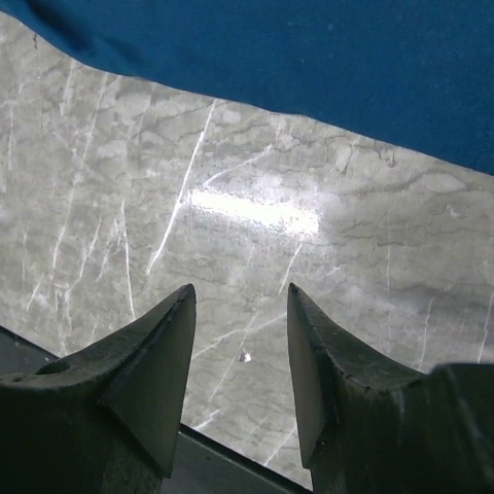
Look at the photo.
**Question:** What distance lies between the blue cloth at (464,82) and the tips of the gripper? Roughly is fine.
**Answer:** 0.12 m.

